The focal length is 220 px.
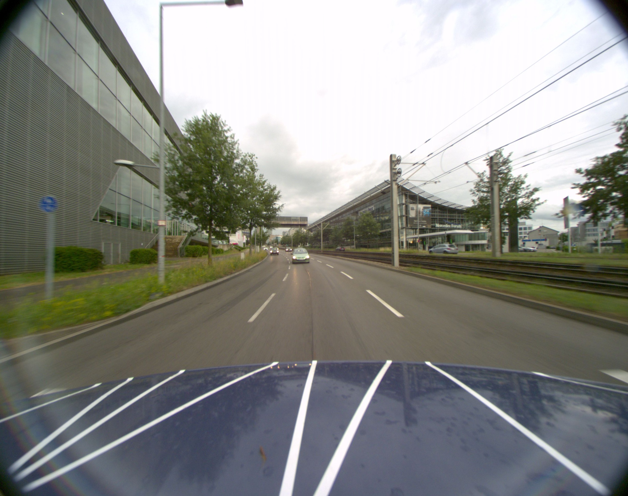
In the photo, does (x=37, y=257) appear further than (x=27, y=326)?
Yes

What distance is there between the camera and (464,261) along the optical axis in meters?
16.6

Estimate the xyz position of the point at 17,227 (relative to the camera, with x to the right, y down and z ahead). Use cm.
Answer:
(-1625, -127, 1203)

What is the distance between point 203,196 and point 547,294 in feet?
45.3

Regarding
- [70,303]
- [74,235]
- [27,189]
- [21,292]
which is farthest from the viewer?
[74,235]

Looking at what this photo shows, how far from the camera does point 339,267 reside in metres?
17.6

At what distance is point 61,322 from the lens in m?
4.87

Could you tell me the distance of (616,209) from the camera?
17.2 m

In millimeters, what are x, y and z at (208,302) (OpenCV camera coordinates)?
(-3545, 1735, 7350)

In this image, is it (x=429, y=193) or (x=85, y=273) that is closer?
(x=85, y=273)

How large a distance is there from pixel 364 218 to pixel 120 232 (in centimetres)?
5420

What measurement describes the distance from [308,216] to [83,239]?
39354 millimetres

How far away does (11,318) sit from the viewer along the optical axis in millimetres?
4868

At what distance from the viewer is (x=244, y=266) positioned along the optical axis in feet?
58.3

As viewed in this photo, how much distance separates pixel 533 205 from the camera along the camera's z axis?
81.3ft

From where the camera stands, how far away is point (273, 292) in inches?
339

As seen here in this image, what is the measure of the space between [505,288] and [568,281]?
3768 millimetres

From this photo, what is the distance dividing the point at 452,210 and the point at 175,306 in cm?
8502

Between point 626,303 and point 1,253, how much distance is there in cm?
2444

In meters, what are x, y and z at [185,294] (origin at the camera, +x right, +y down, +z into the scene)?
(-4.74, 1.62, 8.08)

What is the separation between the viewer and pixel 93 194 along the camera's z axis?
17619 mm

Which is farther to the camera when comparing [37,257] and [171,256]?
[171,256]

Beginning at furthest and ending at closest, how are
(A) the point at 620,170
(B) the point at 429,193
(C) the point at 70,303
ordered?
(B) the point at 429,193 > (A) the point at 620,170 > (C) the point at 70,303
